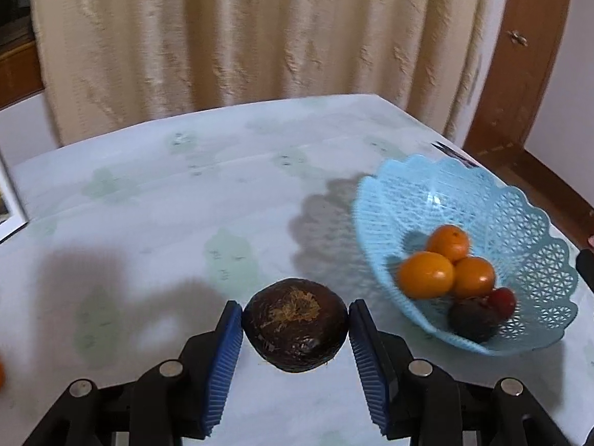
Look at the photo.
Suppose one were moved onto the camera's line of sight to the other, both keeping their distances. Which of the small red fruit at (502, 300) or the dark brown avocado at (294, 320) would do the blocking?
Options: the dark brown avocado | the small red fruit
the dark brown avocado
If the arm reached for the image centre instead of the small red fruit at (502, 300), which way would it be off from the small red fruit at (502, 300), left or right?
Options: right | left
left
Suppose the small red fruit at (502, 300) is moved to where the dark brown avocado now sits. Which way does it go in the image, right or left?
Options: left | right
left
